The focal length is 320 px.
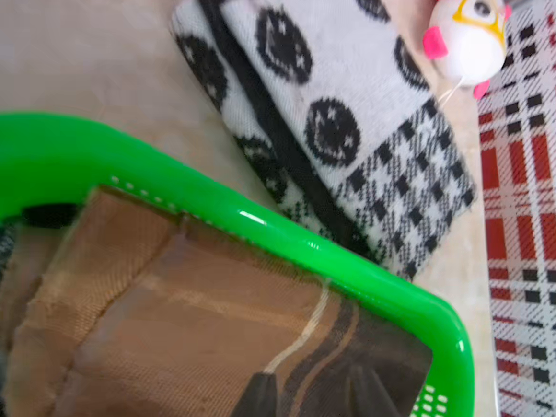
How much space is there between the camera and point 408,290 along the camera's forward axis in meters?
0.24

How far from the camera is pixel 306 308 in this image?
211 mm

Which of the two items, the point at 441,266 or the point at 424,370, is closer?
the point at 424,370

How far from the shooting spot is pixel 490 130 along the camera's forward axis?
53.8 cm

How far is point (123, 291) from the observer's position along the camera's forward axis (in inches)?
6.73

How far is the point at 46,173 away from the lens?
16.4 centimetres

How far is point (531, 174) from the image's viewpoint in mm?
478

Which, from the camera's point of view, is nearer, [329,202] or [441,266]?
[329,202]

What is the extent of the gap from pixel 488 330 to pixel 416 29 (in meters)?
0.42

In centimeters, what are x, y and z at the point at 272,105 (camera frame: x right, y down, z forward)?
(-0.3, -8.0, 26.9)

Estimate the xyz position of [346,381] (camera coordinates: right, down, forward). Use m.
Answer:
(0.052, 0.120, 0.237)

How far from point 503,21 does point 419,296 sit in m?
0.37

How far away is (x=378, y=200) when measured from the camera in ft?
1.01

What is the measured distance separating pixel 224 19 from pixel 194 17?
0.02 m

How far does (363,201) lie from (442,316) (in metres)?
0.12

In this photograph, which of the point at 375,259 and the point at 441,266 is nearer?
the point at 375,259

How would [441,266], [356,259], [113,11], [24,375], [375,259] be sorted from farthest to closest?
[441,266] → [375,259] → [113,11] → [356,259] → [24,375]

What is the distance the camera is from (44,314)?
16.5 cm

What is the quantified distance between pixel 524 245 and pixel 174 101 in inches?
21.28

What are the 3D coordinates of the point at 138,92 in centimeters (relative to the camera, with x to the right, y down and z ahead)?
(-10.5, -8.3, 25.7)

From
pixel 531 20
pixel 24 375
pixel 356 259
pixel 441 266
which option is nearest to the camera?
pixel 24 375

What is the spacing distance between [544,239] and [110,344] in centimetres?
57.0

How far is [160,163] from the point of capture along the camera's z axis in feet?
0.55
